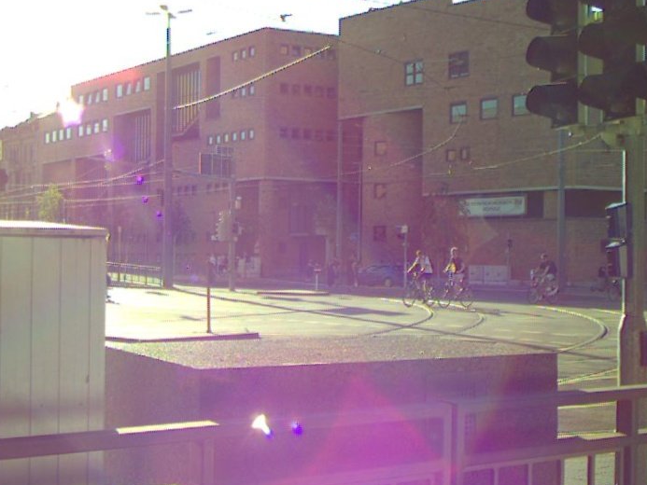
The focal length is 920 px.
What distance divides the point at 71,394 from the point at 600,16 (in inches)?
258

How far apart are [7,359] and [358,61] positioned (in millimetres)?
66725

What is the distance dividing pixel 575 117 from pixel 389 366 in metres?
7.89

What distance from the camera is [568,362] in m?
14.0

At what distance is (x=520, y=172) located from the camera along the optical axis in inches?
2651

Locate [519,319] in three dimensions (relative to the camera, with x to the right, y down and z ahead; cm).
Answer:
(450, 175, 2262)

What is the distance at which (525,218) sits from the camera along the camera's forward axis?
67.1 metres

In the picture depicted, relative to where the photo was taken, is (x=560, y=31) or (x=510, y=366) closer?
(x=560, y=31)

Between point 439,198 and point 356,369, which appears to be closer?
point 356,369

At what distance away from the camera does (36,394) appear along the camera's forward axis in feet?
31.7

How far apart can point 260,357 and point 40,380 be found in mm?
3878

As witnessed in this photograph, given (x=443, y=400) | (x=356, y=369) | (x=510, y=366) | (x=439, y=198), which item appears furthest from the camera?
(x=439, y=198)

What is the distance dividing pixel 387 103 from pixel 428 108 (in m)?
4.04

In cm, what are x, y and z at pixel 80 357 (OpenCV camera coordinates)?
(-351, 161, 1295)

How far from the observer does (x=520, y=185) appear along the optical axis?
229 feet

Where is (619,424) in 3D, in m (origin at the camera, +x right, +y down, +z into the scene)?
(2.69, 1.63, 9.07)

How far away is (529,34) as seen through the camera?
17.8ft

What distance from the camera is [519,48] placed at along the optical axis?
5743 millimetres

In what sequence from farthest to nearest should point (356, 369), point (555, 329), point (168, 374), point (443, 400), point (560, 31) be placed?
point (555, 329) → point (356, 369) → point (168, 374) → point (443, 400) → point (560, 31)

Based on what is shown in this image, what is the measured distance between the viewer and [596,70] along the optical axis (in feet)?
16.9

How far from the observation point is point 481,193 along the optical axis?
228 feet

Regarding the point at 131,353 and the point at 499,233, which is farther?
the point at 499,233

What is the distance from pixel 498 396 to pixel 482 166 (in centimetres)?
5995
